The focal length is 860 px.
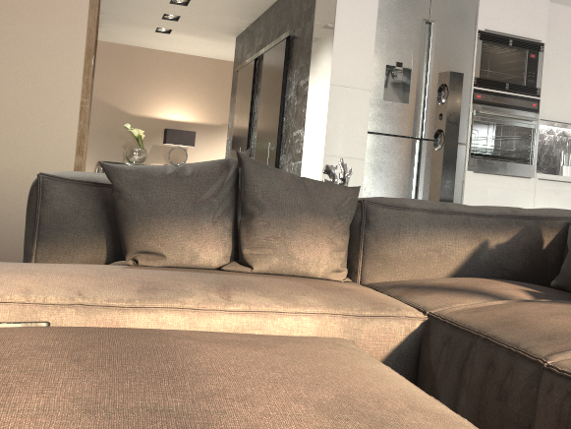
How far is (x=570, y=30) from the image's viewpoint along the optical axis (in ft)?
23.7

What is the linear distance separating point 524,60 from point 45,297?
544cm

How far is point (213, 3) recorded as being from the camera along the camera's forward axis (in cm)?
883

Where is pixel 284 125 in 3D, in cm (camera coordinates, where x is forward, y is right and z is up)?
(754, 0, 77)

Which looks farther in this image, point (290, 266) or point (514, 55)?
point (514, 55)

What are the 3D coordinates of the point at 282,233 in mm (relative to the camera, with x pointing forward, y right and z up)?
(2731, -6, -59)

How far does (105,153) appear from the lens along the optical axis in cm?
1229

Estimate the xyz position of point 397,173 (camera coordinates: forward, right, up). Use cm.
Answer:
(641, 83, 30)

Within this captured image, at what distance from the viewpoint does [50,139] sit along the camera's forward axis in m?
5.13

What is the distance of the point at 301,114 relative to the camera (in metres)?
6.94

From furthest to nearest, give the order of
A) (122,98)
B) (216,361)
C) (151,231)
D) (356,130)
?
(122,98)
(356,130)
(151,231)
(216,361)

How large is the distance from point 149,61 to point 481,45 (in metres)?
6.77

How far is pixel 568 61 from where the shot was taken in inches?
285

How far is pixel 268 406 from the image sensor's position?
107cm

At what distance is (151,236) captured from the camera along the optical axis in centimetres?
271

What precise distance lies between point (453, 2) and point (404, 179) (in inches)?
56.4

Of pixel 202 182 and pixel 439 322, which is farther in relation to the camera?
pixel 202 182

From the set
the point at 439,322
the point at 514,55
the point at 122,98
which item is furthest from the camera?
the point at 122,98

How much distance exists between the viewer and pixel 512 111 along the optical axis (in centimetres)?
676

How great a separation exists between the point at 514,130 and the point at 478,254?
13.0 ft

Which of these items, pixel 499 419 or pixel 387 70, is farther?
pixel 387 70

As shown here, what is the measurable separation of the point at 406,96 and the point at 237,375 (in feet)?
17.9

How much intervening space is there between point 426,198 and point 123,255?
156 inches
